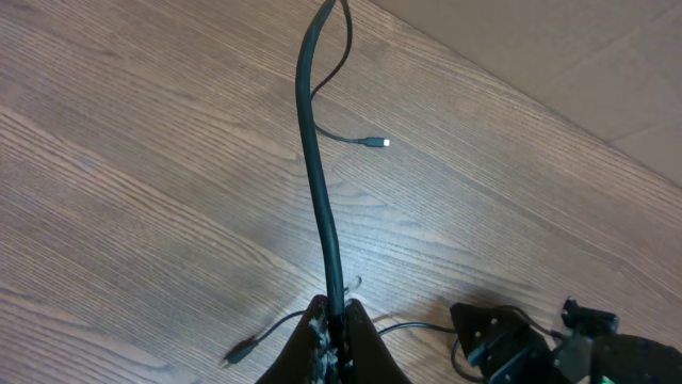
The estimated depth of the spot at (106, 303) from the camera is 0.386 m.
The camera is separated from the spot at (471, 333) by 0.352 m.
The spot at (159, 270) lies at a distance from the spot at (17, 139) of about 0.224 m.
The spot at (94, 241) sits 0.394 m from the camera.
The spot at (411, 306) sits 0.442 m from the camera.
Measured from the camera, the spot at (159, 270) is 0.401 m away.
Along the camera's viewing axis, the spot at (157, 223) is 0.408 m out.
